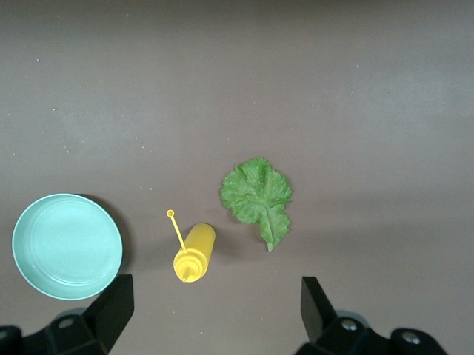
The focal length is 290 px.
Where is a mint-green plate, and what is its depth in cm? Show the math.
Location: (67, 243)
Edges: (12, 247), (121, 247)
Size in pixels = 121 − 12 = 109 px
True size ≈ 19.6 cm
Depth = focal length × true size / size in pixels = 290 × 19.6 / 109 = 52.1 cm
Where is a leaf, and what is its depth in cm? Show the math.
Location: (255, 191)
Edges: (233, 169), (288, 225)
Size in pixels = √((288 − 233)² + (225 − 169)²) = 78 px
True size ≈ 14.5 cm
Depth = focal length × true size / size in pixels = 290 × 14.5 / 78 = 53.9 cm
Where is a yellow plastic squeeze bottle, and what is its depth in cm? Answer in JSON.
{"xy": [193, 257], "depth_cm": 38.7}
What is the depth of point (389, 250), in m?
0.535
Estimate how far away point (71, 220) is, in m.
0.527
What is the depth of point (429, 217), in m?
0.528
